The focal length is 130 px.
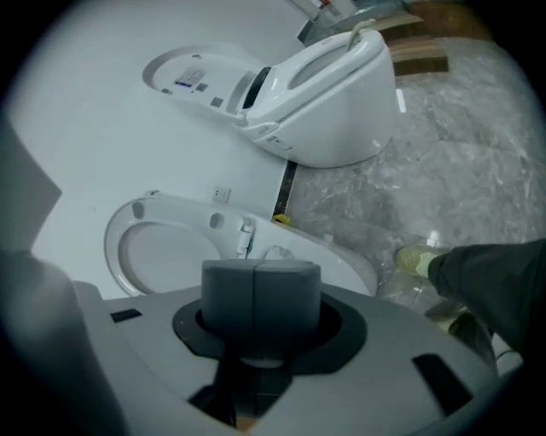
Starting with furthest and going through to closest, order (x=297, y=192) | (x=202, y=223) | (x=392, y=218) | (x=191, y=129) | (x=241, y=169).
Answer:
(x=297, y=192), (x=241, y=169), (x=191, y=129), (x=392, y=218), (x=202, y=223)

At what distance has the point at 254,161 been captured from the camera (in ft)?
2.207

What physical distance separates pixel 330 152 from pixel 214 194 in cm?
56.5

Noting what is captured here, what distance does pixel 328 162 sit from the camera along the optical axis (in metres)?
0.568

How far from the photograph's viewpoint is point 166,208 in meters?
0.255

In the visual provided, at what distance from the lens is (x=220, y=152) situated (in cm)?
56.3

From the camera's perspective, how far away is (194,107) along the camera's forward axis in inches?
13.49

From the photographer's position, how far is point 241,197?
67.6cm

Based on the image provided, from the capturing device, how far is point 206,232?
1.018ft

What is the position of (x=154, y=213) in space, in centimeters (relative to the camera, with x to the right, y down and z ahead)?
(-28.0, -0.7, 24.3)

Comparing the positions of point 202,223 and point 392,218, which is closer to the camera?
point 202,223

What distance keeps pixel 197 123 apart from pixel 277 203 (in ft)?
2.031

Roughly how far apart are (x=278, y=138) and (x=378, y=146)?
420 mm

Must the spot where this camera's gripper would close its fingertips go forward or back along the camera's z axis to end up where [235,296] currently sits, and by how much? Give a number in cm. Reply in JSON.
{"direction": "back", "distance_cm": 4.7}

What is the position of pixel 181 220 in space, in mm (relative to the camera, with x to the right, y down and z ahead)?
(-223, 12, 276)

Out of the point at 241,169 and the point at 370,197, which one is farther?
the point at 241,169

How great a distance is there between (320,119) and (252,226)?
0.389 m

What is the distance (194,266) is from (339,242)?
56.2 cm

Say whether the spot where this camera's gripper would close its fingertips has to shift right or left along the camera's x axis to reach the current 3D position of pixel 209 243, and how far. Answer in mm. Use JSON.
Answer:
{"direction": "left", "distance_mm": 163}

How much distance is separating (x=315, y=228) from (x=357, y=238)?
0.218m

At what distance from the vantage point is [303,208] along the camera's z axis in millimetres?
739

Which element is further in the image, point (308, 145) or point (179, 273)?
point (308, 145)

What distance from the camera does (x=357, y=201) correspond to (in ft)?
1.665

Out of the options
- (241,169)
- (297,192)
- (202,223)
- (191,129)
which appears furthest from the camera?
(297,192)

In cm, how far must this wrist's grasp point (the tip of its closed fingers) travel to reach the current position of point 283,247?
18.8

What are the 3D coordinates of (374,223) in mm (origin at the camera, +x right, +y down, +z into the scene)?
(405, 29, 434)

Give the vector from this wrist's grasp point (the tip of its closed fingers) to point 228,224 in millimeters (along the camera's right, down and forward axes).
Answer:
(-113, -31, 229)
